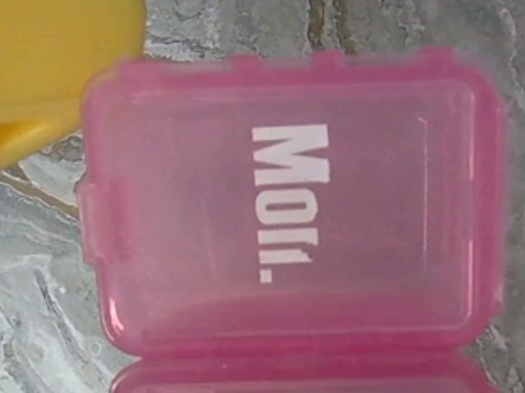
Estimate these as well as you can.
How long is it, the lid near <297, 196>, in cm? 4.0 centimeters
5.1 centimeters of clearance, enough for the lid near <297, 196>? yes
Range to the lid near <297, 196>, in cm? 6.1 centimeters
